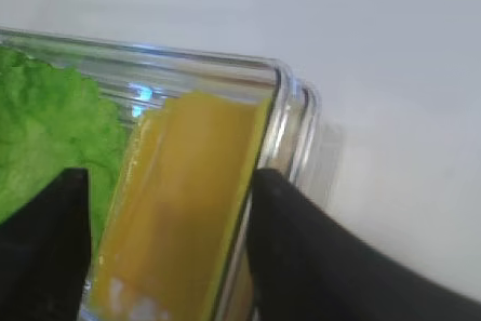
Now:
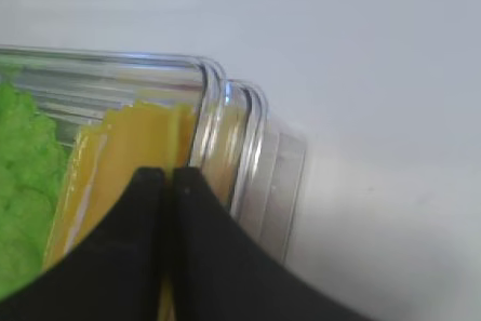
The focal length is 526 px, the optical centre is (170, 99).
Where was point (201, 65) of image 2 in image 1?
[276, 67]
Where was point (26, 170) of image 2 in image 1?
[88, 146]
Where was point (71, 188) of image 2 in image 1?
[134, 164]
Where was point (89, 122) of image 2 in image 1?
[147, 107]
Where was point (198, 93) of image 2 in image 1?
[269, 90]
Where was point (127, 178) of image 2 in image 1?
[188, 158]
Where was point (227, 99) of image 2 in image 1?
[293, 97]
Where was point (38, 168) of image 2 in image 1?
[99, 145]
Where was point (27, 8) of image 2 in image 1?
[79, 0]
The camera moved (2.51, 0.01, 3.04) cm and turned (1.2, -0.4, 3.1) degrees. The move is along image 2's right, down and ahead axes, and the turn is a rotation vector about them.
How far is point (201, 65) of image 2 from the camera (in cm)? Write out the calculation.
In image 1: (276, 67)
Lens distortion: small
Without the rotation = (276, 67) rotated by (-1.2, 0.4, -3.1) degrees = (278, 72)
Shift in x = 278 - 201 = 77 px
Pixels from centre = 278 - 170 = 108 px
Depth = (focal length · move right - pixels from centre · move ahead) / shift = (526 · 2.51 - 108 · 3.04) / 77 = (1320.26 - 328.32) / 77 = 991.94 / 77 = 12.9 cm
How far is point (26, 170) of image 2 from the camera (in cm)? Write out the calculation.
In image 1: (88, 146)
Lens distortion: small
Without the rotation = (88, 146) rotated by (-1.2, 0.4, -3.1) degrees = (95, 161)
Shift in x = 95 - 26 = 69 px
Pixels from centre = 95 - 170 = -75 px
Depth = (focal length · move right - pixels from centre · move ahead) / shift = (526 · 2.51 - (-75) · 3.04) / 69 = (1320.26 - (-228)) / 69 = 1548.26 / 69 = 22.4 cm
